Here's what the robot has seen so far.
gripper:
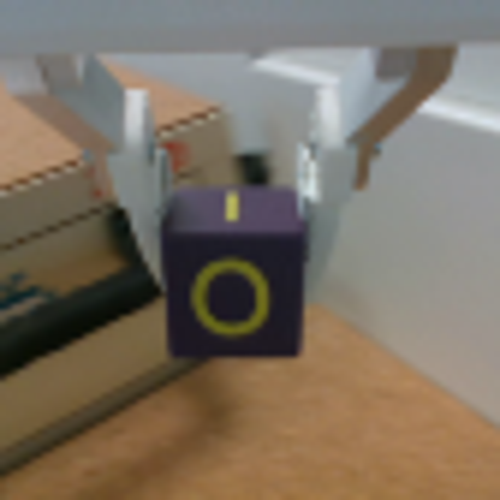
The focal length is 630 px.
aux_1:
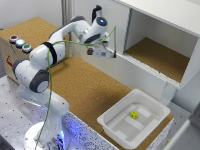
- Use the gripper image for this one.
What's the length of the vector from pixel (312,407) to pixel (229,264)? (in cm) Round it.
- ~28 centimeters
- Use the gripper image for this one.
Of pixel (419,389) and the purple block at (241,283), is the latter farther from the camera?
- no
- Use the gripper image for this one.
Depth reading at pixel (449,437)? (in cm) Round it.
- ~40 centimeters
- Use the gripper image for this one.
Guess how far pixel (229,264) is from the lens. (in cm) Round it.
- ~17 centimeters
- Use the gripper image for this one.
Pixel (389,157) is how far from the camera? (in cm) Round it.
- ~38 centimeters
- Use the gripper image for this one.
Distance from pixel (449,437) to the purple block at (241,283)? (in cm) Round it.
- ~28 centimeters
